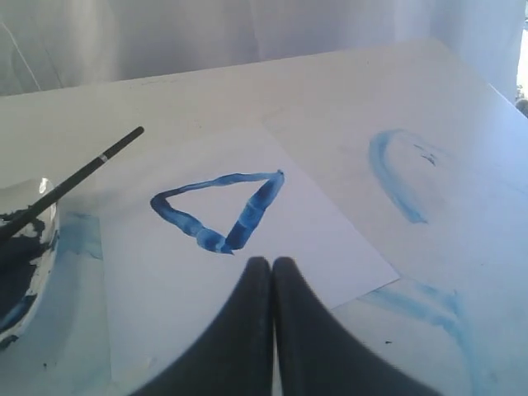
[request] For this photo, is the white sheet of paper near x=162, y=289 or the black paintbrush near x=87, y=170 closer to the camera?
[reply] the white sheet of paper
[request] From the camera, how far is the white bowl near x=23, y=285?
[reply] about 13.6 inches
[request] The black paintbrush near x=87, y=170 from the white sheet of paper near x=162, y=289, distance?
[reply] about 6.7 inches
